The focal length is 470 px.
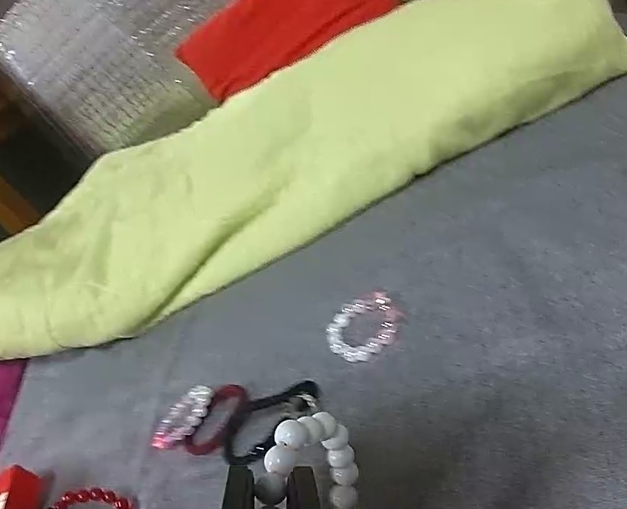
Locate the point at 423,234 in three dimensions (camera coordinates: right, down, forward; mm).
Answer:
(71, -14, 301)

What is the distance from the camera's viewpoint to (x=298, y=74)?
0.472 metres

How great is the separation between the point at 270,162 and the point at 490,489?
326 millimetres

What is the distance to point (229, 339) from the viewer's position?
0.345 meters

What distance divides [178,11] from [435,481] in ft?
3.079

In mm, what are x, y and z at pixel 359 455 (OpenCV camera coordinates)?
(22, 90, 199)

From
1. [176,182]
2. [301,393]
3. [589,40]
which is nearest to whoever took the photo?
[301,393]

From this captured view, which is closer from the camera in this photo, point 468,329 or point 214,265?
point 468,329

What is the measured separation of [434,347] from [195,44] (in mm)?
826

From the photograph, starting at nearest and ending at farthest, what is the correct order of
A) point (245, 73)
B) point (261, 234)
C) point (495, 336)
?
point (495, 336) → point (261, 234) → point (245, 73)

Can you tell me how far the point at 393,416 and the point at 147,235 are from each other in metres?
0.329

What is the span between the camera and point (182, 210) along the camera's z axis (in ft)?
1.435

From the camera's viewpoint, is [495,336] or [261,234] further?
[261,234]

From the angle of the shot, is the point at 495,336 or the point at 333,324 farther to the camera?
the point at 333,324

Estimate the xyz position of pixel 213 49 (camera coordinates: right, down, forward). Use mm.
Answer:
(-178, -404, 835)

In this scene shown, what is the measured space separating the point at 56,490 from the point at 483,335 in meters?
0.371

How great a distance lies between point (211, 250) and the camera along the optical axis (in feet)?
1.377

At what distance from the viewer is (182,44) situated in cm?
87.4

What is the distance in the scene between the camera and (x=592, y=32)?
28.8cm

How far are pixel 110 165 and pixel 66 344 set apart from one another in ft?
1.208

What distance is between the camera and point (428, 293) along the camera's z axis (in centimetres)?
25.7

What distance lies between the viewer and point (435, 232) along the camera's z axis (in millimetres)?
296

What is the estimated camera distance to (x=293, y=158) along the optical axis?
40.5cm
